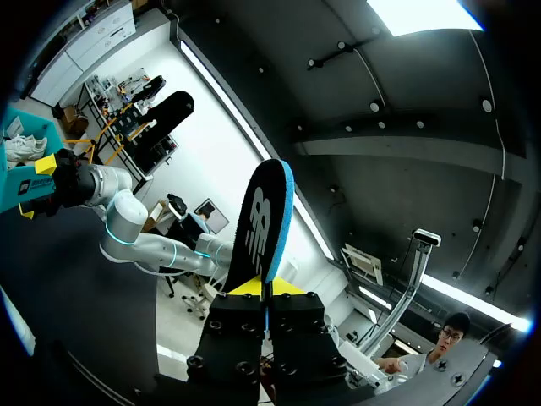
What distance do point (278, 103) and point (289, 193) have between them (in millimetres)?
3395

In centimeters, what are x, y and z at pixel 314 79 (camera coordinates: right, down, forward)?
(66.2, -185.5, 203.6)

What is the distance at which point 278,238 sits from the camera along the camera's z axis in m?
0.106

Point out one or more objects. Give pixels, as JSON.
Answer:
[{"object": "insole", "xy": [259, 220]}]

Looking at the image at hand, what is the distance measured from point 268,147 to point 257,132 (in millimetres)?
338

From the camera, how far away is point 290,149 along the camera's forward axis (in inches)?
127.20

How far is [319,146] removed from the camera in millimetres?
2621

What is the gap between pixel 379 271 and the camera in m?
2.870

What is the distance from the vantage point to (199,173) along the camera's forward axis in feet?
9.605

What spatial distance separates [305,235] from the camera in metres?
4.179

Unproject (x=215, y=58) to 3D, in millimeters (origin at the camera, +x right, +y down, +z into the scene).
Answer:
(-953, -2627, 2233)

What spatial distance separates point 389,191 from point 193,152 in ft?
10.894

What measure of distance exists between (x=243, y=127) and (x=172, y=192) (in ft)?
5.486

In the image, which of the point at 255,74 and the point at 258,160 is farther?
the point at 258,160

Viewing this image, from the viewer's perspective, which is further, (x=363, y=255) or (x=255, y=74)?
(x=363, y=255)

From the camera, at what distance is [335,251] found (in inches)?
167.76

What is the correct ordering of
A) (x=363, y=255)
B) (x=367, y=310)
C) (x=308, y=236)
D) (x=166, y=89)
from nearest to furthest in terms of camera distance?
(x=166, y=89) → (x=363, y=255) → (x=308, y=236) → (x=367, y=310)

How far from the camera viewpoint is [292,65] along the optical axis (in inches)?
83.44
